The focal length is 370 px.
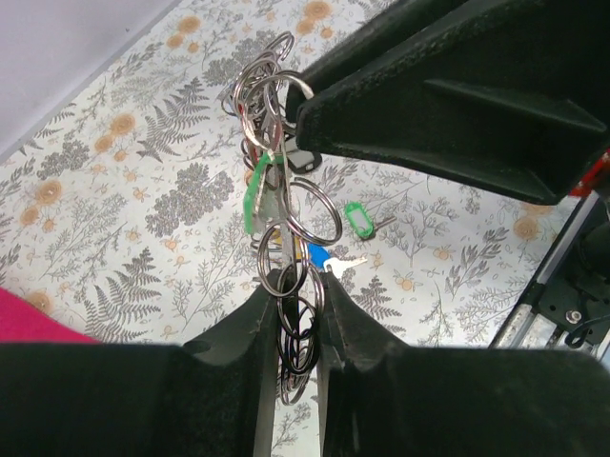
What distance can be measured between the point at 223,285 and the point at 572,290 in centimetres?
39.9

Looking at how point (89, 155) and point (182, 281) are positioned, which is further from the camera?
point (89, 155)

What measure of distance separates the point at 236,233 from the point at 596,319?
418mm

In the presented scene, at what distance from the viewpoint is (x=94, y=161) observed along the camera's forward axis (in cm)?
55.0

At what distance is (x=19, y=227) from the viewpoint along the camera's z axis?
52.4 cm

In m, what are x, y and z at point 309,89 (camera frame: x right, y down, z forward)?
(0.001, -0.041, 0.107)

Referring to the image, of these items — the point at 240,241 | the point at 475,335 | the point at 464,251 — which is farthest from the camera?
the point at 240,241

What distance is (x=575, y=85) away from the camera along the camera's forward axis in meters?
0.099

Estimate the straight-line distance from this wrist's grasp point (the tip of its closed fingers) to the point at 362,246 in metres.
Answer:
0.316

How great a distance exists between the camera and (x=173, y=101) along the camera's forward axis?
573 millimetres

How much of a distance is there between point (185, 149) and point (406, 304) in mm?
374

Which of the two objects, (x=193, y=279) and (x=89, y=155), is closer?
(x=193, y=279)

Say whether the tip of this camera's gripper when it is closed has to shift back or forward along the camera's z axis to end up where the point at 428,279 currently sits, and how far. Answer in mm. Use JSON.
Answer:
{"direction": "forward", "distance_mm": 285}

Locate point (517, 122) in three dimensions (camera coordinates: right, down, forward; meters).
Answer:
(0.060, -0.032, 0.105)

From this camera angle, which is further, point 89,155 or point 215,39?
point 215,39

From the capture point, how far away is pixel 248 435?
0.218ft

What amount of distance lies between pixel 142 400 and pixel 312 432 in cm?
41.1

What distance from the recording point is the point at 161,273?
47.4 cm

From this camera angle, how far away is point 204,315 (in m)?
0.448

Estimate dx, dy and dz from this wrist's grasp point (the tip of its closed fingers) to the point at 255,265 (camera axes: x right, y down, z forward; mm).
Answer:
(-60, 21, 315)

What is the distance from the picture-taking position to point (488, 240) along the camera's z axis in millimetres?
442

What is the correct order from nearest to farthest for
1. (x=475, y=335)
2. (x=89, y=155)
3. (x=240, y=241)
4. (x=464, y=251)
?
(x=475, y=335) < (x=464, y=251) < (x=240, y=241) < (x=89, y=155)

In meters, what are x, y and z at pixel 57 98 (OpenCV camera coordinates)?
(-0.411, -0.222, 0.602)

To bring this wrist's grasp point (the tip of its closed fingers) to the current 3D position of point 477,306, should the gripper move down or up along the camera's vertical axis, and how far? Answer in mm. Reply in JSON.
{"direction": "down", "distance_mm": 64}

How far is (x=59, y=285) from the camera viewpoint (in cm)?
48.4

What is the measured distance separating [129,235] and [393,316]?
0.359 m

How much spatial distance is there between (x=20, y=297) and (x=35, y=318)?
5.6 centimetres
